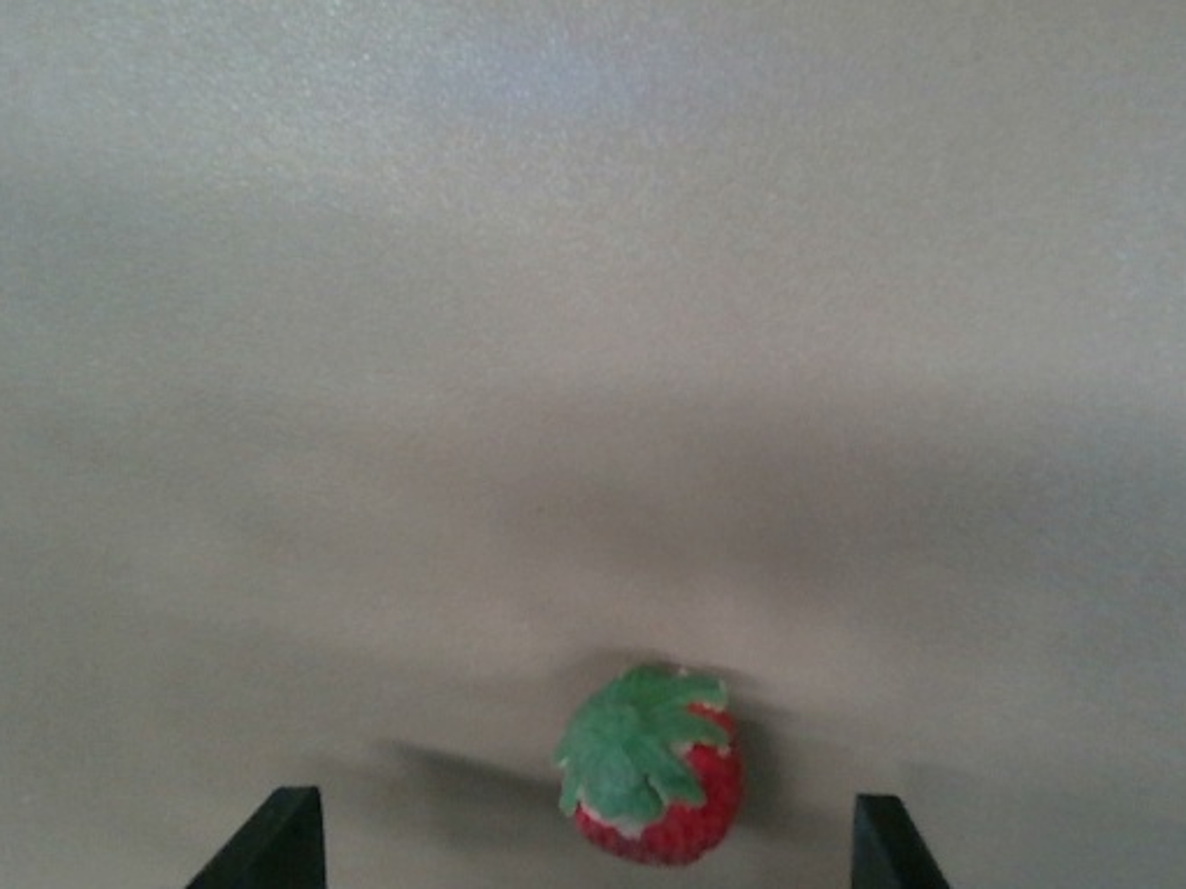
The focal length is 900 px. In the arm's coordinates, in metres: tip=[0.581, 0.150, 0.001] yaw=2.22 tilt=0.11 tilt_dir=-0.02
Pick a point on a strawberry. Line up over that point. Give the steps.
Strawberry: pixel (646, 757)
Going straight down, the gripper lands at: (599, 797)
Gap right in the picture ≈ 0.011 m
Gap up in the picture ≈ 0.021 m
Picture right, in the arm's axes = (cos(yaw), sin(yaw)) = (cos(2.22), sin(2.22)) = (-0.605, 0.797)
Picture up, in the arm's axes = (-sin(yaw), cos(yaw)) = (-0.797, -0.605)
Move = gap right · picture right + gap up · picture up = 0.011 · (-0.605, 0.797) + 0.021 · (-0.797, -0.605) = (-0.023, -0.004) m
Target = tip + move = (0.581, 0.150) + (-0.023, -0.004) = (0.558, 0.146) m
Length of the move = √((-0.023)² + (-0.004)²) = 0.023 m
Already lined up (within 0.02 m)? 0.023 ≥ 0.02, so no
